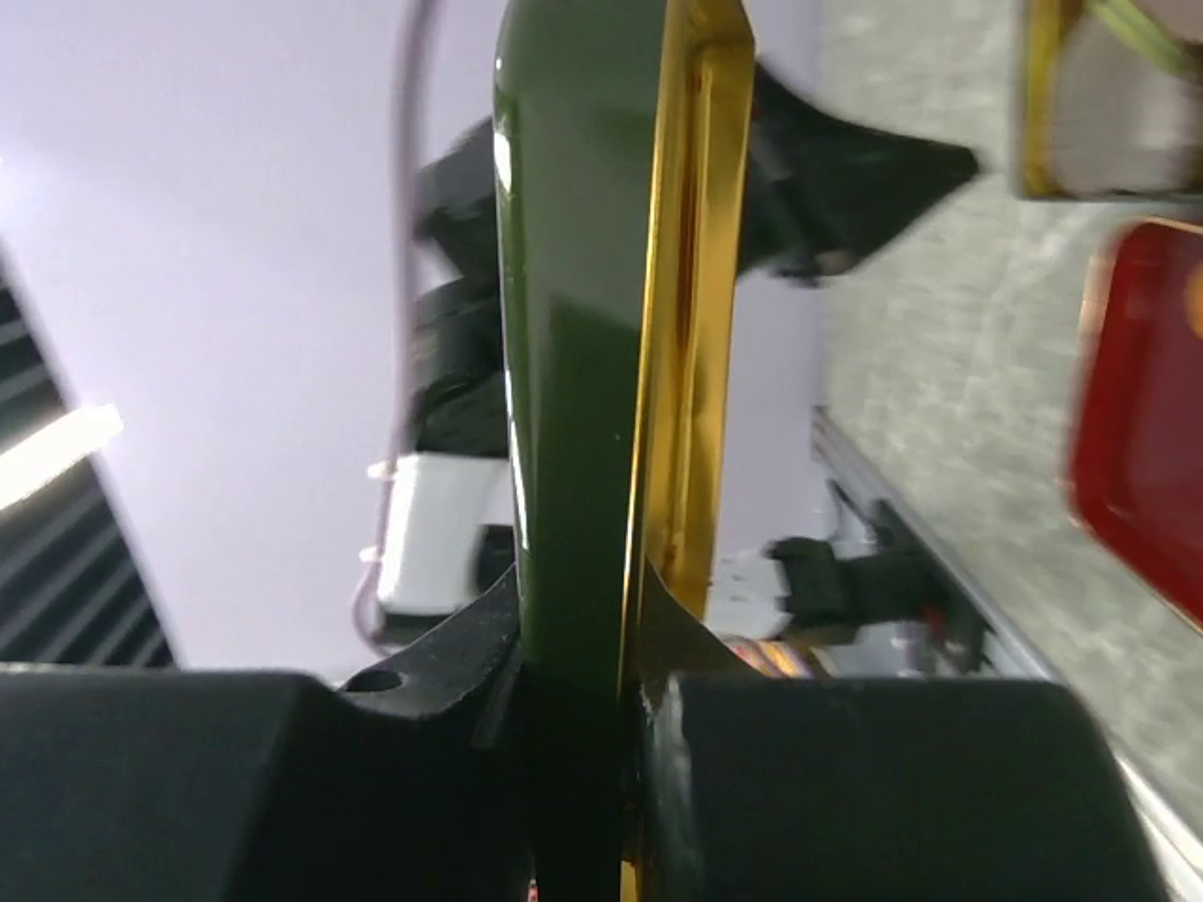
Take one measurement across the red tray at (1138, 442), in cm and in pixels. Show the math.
Actual size ~ 16.7 cm
Opposite edges: (1136, 226), (1136, 572)
Size in pixels = 572 - 226 = 346 px
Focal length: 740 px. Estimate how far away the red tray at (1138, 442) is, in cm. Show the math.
Distance = focal length * actual size / size in pixels = 740 * 16.7 / 346 = 35.7 cm
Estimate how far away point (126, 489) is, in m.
0.881
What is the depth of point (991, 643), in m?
0.552
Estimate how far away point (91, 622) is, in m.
2.536
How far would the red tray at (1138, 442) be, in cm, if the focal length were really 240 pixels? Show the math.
Distance = focal length * actual size / size in pixels = 240 * 16.7 / 346 = 11.6 cm
